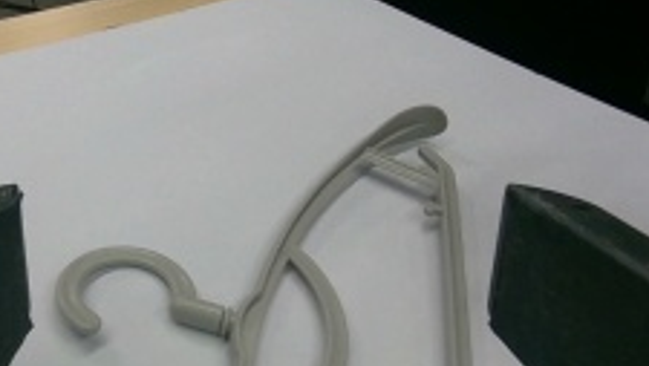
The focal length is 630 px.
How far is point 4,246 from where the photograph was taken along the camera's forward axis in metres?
0.08

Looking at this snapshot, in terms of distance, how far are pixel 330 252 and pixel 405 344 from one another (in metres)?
0.07

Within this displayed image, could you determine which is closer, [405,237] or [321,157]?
[405,237]

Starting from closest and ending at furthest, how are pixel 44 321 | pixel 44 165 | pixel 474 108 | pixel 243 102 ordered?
1. pixel 44 321
2. pixel 44 165
3. pixel 243 102
4. pixel 474 108

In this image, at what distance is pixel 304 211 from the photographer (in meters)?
0.36

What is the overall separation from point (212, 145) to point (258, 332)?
0.512ft

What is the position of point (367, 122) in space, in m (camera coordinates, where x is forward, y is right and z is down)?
(0.473, 0.030, -0.045)

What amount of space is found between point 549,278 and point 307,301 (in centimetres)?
23.6

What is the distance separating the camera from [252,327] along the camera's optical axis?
0.29 meters

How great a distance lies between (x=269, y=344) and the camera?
0.966 feet

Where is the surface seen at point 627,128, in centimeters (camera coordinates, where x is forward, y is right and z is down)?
(54.5, 23.6, -4.4)

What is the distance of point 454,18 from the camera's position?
3.535 feet

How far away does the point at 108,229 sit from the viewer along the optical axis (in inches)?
12.83

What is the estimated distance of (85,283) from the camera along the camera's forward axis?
29.0 centimetres

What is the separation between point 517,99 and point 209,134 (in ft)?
0.88

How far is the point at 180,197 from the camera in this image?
1.181 ft

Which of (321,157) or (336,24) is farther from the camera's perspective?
(336,24)

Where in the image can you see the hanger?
[304, 217]
